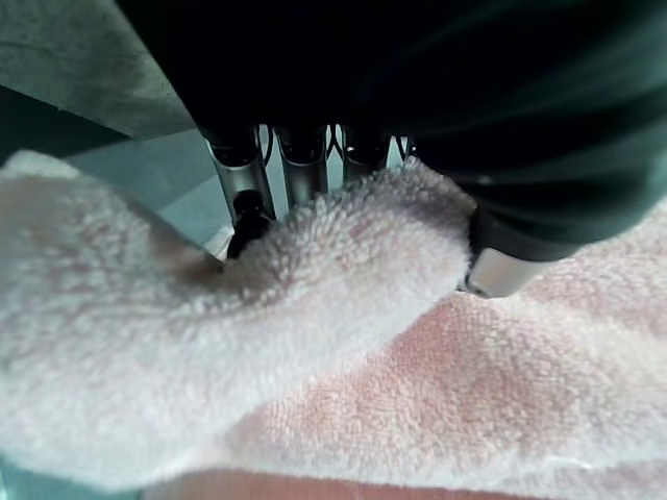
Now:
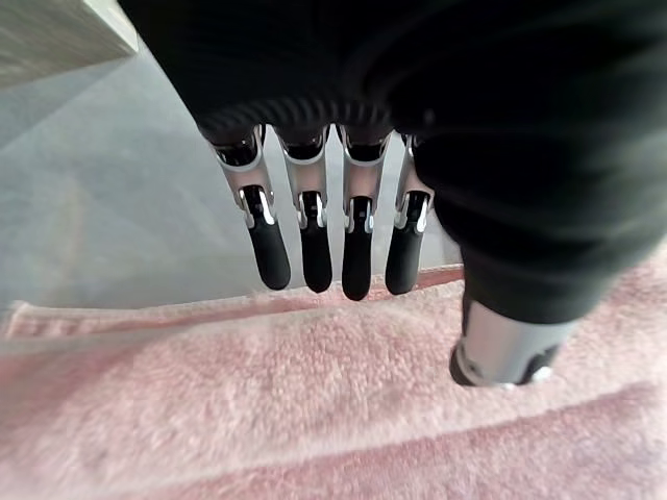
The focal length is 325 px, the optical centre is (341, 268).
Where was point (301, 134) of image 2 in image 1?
on the gripper
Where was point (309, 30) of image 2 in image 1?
on the gripper
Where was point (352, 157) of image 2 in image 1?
on the gripper
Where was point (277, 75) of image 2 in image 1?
on the gripper
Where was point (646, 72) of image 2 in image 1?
on the gripper
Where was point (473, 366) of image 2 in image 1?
on the gripper
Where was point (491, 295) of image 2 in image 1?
on the gripper
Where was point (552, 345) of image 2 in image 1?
on the gripper
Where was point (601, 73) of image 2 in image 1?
on the gripper
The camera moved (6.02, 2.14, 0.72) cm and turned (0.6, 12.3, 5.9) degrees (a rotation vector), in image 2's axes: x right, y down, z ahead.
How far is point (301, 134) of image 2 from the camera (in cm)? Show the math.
In image 1: it moves with the camera, so can't triangulate
Depth ≈ 9.6 cm
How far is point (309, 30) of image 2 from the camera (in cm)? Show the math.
In image 1: it moves with the camera, so can't triangulate
Depth ≈ 5.0 cm
